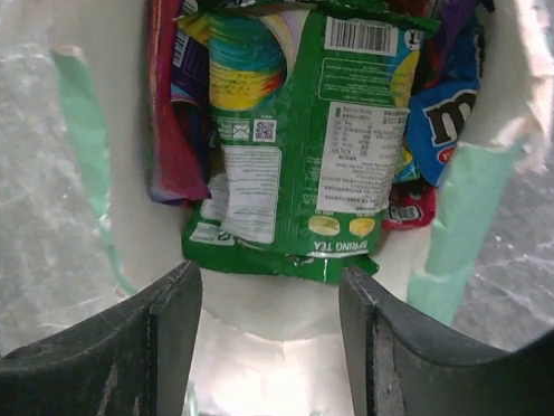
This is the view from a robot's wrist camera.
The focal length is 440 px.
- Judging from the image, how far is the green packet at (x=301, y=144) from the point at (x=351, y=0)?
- about 0.08 m
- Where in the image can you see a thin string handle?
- I can't spot any thin string handle.
